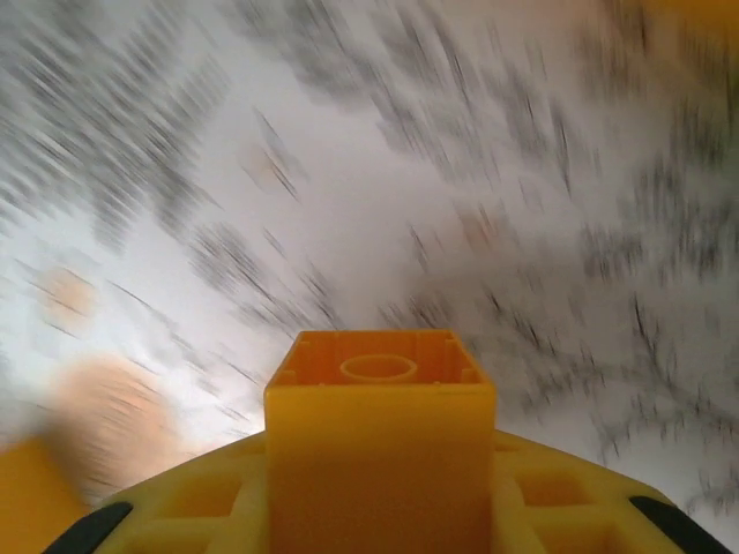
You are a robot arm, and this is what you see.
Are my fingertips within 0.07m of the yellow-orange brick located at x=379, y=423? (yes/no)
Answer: Yes.
